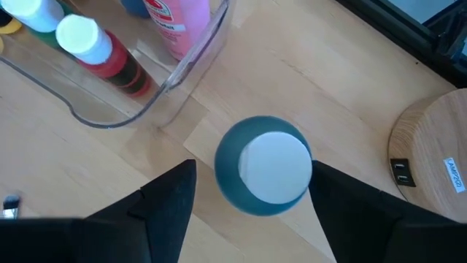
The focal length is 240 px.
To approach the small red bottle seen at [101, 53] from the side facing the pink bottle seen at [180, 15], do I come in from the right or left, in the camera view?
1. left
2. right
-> 2
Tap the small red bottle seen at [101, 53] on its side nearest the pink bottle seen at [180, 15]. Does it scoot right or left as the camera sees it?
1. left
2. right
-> 1
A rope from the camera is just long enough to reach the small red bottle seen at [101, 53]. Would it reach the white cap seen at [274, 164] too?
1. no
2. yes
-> 2
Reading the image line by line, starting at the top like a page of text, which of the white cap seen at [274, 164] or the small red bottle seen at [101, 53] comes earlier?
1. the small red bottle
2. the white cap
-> 1
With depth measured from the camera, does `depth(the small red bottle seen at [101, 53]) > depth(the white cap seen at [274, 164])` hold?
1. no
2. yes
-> 2
